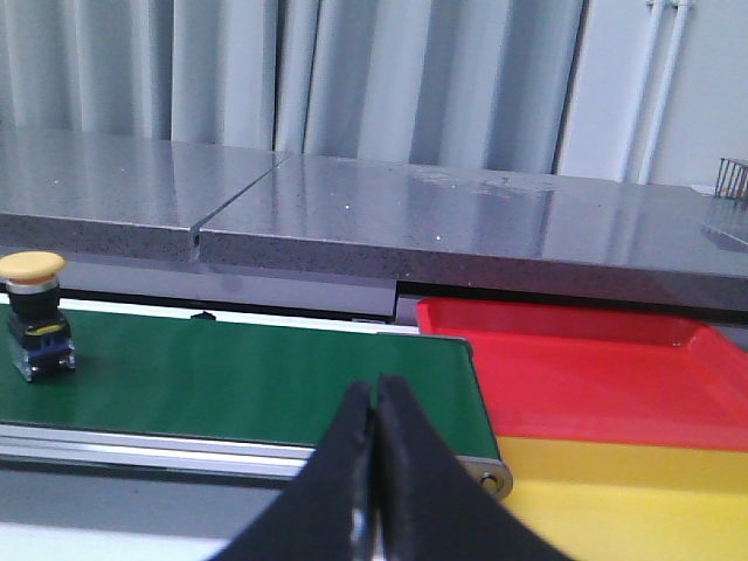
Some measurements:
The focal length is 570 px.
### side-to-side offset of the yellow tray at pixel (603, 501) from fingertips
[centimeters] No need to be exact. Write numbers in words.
right by sixteen centimetres

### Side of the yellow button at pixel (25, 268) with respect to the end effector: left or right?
left

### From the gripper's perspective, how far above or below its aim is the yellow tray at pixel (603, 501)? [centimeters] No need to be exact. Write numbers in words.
down by twenty-two centimetres

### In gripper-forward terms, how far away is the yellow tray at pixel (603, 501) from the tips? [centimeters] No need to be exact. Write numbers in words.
twenty-two centimetres

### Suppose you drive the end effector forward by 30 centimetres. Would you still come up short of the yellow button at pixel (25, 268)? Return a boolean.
false

